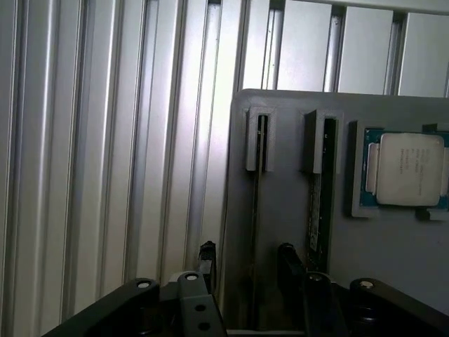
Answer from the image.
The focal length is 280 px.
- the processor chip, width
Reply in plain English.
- Something like 3.8 cm.
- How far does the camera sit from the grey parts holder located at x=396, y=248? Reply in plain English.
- Roughly 17.4 cm from the viewpoint.
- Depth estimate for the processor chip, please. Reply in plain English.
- Estimated at 15.8 cm.
